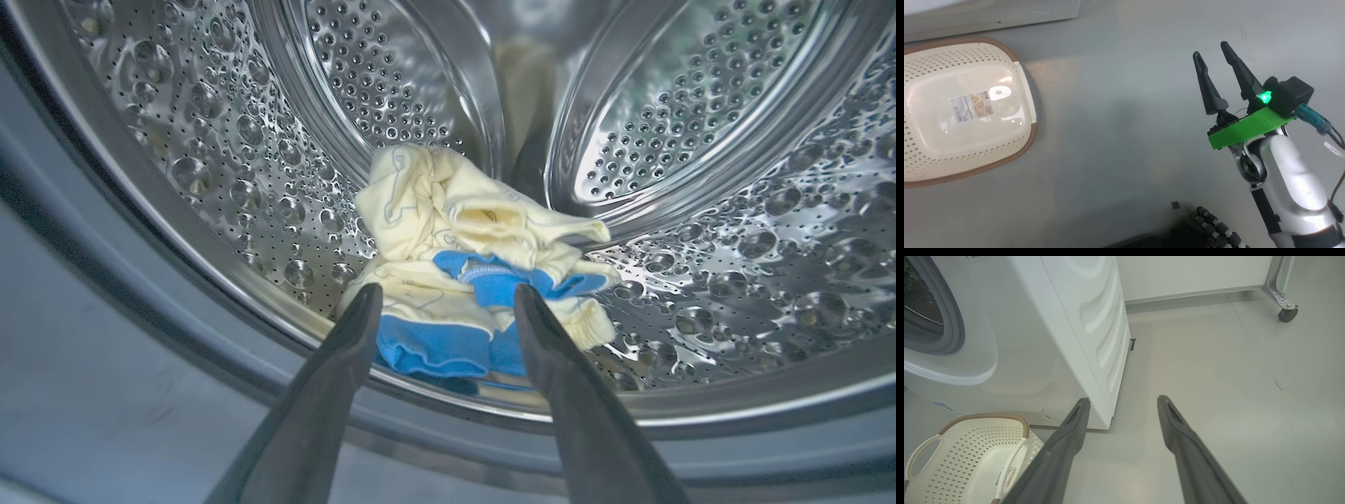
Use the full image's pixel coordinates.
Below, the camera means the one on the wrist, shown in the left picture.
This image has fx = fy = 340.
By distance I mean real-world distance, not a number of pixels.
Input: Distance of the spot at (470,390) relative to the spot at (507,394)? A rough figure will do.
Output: 2 centimeters
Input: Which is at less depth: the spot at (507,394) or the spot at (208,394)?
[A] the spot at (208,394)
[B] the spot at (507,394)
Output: A
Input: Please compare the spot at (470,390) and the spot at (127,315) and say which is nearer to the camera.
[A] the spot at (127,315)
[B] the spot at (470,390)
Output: A
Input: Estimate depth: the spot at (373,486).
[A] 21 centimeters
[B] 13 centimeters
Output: B
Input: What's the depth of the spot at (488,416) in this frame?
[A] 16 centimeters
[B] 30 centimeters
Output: A
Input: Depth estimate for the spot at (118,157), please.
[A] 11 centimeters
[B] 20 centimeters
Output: A
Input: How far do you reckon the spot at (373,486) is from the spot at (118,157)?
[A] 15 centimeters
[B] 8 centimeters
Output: A
